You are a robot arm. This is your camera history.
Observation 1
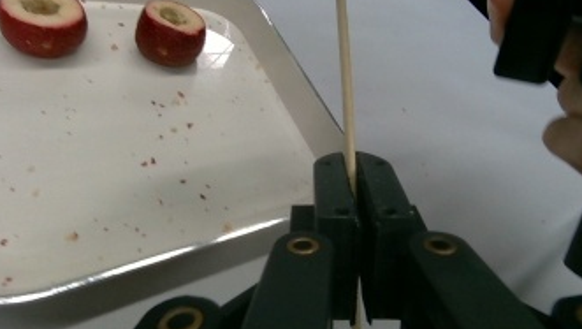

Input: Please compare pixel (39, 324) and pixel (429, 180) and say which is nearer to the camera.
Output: pixel (39, 324)
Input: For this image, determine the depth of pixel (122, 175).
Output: approx. 141 mm
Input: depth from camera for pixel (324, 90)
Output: approx. 223 mm
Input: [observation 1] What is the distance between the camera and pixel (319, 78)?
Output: approx. 228 mm
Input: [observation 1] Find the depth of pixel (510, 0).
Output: approx. 130 mm
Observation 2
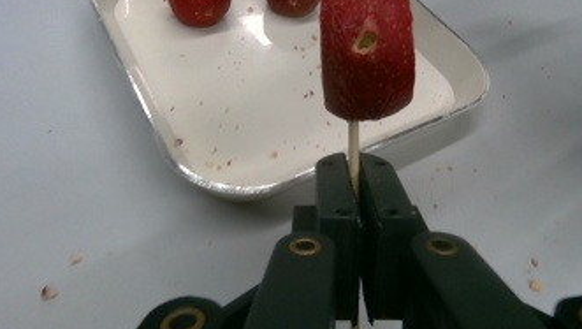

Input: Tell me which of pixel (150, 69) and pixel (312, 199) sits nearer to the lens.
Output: pixel (312, 199)
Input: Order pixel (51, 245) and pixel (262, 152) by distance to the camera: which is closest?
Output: pixel (51, 245)
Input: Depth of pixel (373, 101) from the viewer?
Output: approx. 80 mm
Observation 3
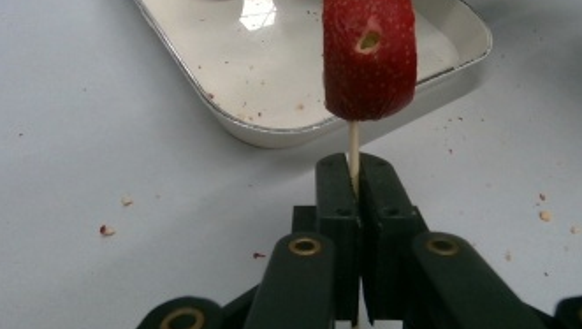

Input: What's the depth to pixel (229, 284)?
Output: approx. 115 mm
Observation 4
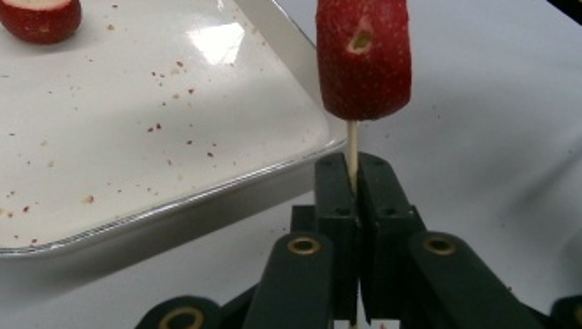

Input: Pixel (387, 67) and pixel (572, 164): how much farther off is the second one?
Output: approx. 137 mm
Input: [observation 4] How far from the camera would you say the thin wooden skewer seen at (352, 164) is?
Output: approx. 92 mm
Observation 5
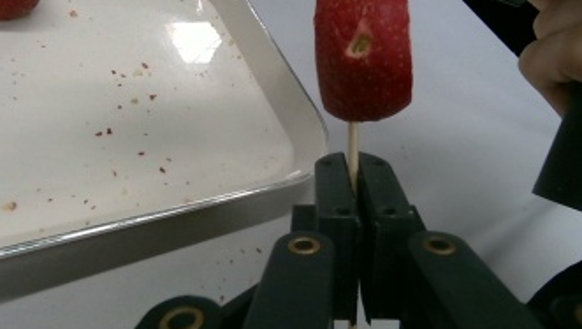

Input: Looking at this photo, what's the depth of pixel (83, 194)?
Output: approx. 123 mm
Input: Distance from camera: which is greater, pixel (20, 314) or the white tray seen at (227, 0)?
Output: the white tray seen at (227, 0)
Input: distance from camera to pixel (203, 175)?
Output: approx. 145 mm
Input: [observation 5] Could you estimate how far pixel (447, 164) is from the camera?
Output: approx. 221 mm
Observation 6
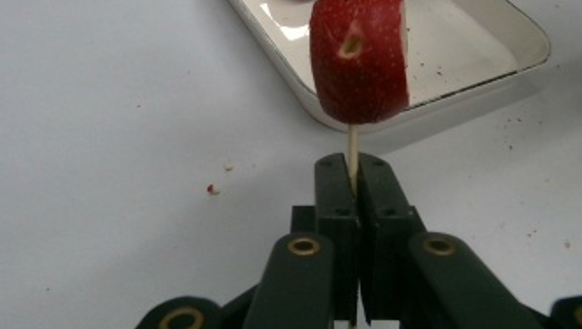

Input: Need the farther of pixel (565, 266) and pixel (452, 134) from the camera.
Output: pixel (452, 134)
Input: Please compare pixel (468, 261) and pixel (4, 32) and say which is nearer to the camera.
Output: pixel (468, 261)
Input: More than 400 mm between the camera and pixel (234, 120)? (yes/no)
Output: no
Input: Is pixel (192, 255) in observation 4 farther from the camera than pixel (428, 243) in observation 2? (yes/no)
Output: yes
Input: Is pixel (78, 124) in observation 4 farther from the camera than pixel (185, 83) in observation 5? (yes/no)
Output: no
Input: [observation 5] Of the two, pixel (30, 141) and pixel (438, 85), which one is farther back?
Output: pixel (438, 85)
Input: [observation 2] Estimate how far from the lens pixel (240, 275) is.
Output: approx. 123 mm
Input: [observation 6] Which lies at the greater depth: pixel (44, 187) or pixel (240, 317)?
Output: pixel (44, 187)
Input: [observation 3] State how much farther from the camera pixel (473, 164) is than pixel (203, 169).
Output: approx. 21 mm
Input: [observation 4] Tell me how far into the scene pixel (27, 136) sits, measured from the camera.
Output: approx. 136 mm
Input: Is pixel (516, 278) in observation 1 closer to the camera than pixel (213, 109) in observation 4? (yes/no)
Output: no
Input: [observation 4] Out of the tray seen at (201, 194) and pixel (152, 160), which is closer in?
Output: the tray seen at (201, 194)
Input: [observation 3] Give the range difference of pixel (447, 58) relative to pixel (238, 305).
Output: approx. 125 mm
